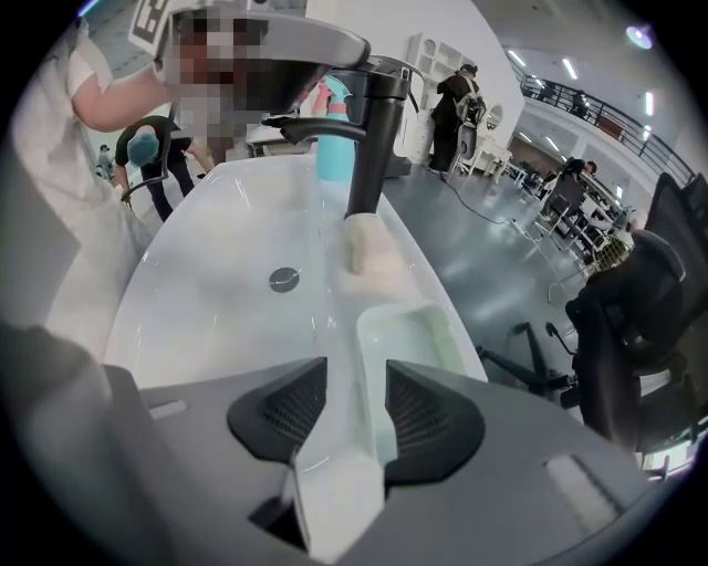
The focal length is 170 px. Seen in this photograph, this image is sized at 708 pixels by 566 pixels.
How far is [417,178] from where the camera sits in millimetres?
1690

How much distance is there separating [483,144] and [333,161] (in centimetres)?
360.4

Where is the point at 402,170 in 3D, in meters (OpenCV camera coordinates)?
(0.433, -1.057, 1.433)

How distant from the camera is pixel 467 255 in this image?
100.4 centimetres

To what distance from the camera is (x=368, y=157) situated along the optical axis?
6.16 inches

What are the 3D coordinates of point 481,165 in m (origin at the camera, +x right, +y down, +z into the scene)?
(2.621, -2.405, 2.624)

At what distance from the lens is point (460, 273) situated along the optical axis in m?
0.900

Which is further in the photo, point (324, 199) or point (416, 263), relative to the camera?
point (324, 199)

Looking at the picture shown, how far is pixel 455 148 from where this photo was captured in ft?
5.504

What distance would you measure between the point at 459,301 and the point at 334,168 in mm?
824

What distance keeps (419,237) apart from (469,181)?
7.013 feet

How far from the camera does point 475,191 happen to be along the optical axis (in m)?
1.854

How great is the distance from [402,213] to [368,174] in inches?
43.99

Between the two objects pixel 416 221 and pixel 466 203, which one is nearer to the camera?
pixel 416 221

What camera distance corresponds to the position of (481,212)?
4.809 ft

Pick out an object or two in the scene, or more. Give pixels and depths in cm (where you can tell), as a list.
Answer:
- faucet (370,132): 13.6 cm
- cream soap bar (370,249)
- pale green soap tray (414,331)

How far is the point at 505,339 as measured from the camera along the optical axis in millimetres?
670

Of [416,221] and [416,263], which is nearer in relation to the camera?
[416,263]
